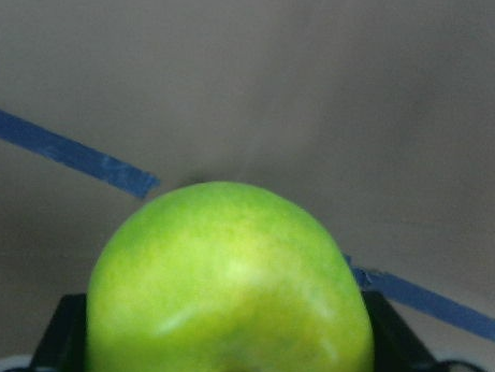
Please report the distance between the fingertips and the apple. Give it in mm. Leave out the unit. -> 48
